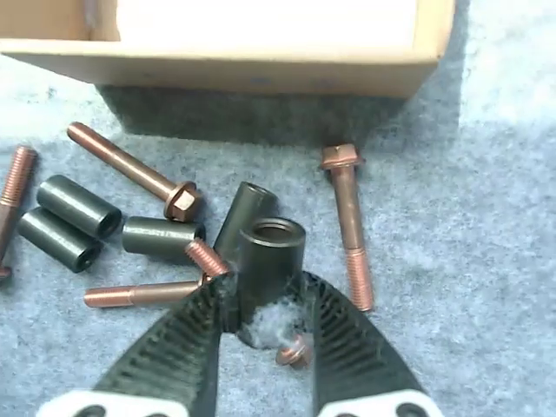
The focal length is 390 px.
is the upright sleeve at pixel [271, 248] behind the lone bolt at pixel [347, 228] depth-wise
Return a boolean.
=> false
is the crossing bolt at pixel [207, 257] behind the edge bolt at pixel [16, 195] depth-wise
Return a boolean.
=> false
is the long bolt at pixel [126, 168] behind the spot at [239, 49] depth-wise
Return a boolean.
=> true
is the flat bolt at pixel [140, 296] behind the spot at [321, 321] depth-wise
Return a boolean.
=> true
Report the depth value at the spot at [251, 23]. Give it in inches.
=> 7.0 in
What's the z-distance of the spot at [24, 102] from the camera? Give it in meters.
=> 0.199 m
